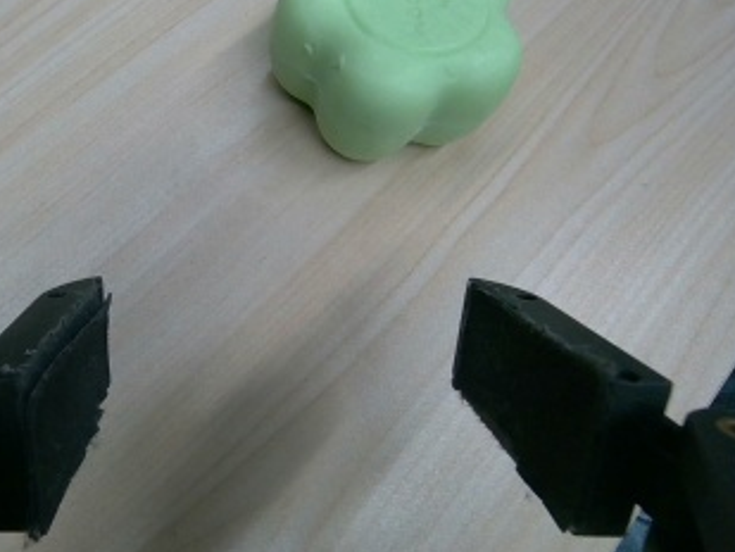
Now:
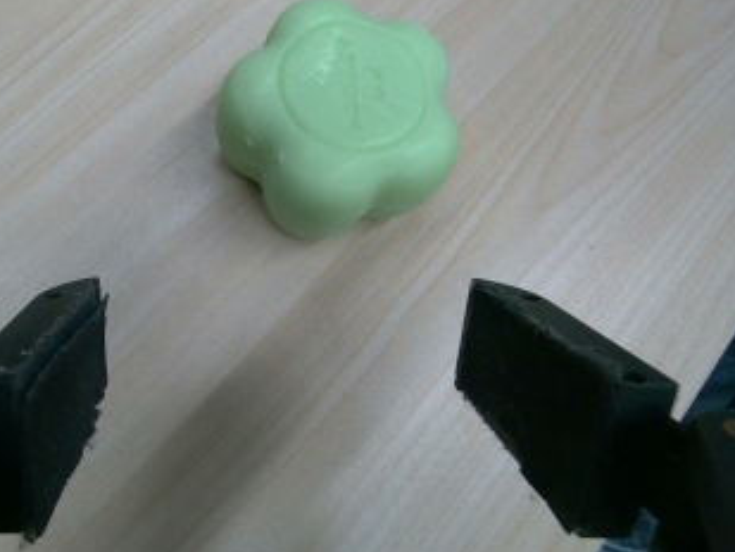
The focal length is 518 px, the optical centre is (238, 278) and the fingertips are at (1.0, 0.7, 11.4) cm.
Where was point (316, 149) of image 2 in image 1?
[379, 52]
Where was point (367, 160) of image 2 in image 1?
[431, 65]
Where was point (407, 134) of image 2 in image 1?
[472, 41]
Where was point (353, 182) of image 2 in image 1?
[416, 86]
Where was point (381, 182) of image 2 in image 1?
[443, 91]
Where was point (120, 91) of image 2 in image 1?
[168, 14]
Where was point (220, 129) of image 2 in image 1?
[273, 46]
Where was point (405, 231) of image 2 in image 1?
[456, 160]
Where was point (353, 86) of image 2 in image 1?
out of view
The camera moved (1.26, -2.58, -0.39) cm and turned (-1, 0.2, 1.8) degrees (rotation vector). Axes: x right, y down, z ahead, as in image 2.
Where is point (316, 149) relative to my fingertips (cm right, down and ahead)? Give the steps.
Same point in image 1: (379, 52)
Lens distortion: small
Without the rotation = (379, 52) rotated by (1, -0.2, -1.8) degrees = (371, 37)
Disparity in y = 37 - 149 = -112 px
Pixels from centre = 37 - 278 = -241 px
Depth = (focal length * move down - pixels from centre * move ahead) / disparity = (518 * (-2.58) - (-241) * (-0.39)) / (-112) = (-1336.44 - 93.99) / (-112) = -1430.43 / (-112) = 12.8 cm
Right of the camera = (x - centre x) * depth / focal length = (316 - 238) * 12.8 / 518 = 1.9 cm
Down from the camera = (y - centre y) * depth / focal length = (149 - 278) * 12.8 / 518 = -3.2 cm
Offset = (right, down, depth) - fingertips = (1.9, -3.2, 12.8) - (1.0, 0.7, 11.4) = (0.9, -3.9, 1.4) cm
Would the fingertips close on that exact spot? no
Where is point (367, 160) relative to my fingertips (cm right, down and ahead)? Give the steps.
Same point in image 1: (431, 65)
Lens distortion: small
Without the rotation = (431, 65) rotated by (1, -0.2, -1.8) degrees = (423, 49)
Disparity in y = 49 - 160 = -111 px
Pixels from centre = 49 - 278 = -229 px
Depth = (focal length * move down - pixels from centre * move ahead) / disparity = (518 * (-2.58) - (-229) * (-0.39)) / (-111) = (-1336.44 - 89.31) / (-111) = -1425.75 / (-111) = 12.8 cm
Right of the camera = (x - centre x) * depth / focal length = (367 - 238) * 12.8 / 518 = 3.2 cm
Down from the camera = (y - centre y) * depth / focal length = (160 - 278) * 12.8 / 518 = -2.9 cm
Offset = (right, down, depth) - fingertips = (3.2, -2.9, 12.8) - (1.0, 0.7, 11.4) = (2.2, -3.6, 1.4) cm
Would the fingertips close on that exact spot? no
